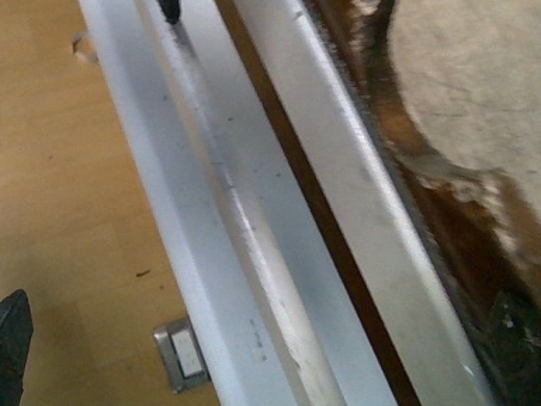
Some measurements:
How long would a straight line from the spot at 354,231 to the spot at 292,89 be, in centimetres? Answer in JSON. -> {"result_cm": 4.0}
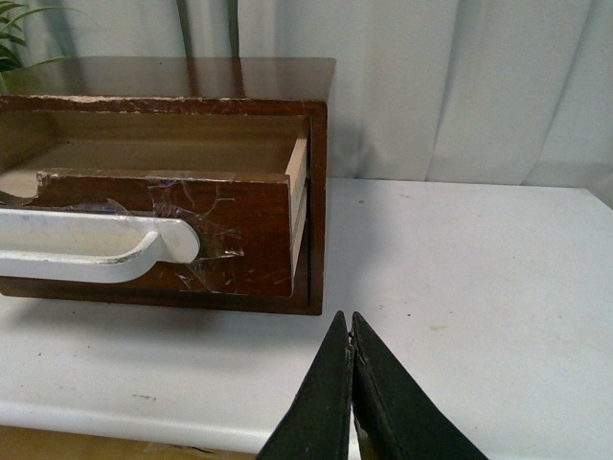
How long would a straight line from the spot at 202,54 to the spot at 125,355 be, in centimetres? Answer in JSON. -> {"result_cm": 42.8}
